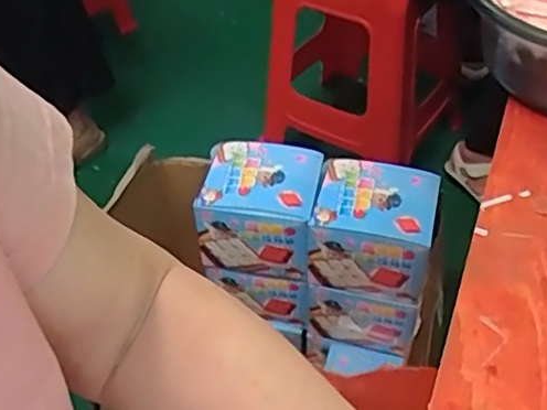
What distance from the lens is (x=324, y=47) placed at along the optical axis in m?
1.731

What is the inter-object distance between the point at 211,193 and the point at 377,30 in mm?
538

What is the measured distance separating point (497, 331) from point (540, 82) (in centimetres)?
24.9

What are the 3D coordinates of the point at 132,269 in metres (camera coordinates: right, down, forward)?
(-0.073, 0.034, 0.360)

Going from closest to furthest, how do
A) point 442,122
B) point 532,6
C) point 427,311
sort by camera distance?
point 532,6 → point 427,311 → point 442,122

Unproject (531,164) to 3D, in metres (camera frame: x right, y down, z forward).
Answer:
(0.228, -0.036, 0.606)

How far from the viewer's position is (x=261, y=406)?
1.012 feet

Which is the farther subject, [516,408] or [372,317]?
[372,317]

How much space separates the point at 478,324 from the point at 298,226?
0.478m

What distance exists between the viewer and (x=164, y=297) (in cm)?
36.2

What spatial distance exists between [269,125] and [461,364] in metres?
1.163

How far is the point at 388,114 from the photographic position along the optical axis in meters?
1.447

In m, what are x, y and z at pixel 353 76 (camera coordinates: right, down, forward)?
(0.205, -0.330, 1.763)

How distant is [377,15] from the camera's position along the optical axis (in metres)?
1.269

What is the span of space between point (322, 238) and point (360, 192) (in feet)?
0.281

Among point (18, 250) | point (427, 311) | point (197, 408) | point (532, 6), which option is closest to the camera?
point (18, 250)

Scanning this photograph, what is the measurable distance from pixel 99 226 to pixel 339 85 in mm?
1535

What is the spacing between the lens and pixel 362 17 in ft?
4.163

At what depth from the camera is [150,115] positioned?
2.195m

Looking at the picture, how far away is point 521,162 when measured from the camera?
23.92 inches

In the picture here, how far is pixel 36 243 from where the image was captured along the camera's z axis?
0.280 m

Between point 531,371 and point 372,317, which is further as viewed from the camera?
point 372,317

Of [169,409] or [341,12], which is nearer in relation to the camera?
[169,409]
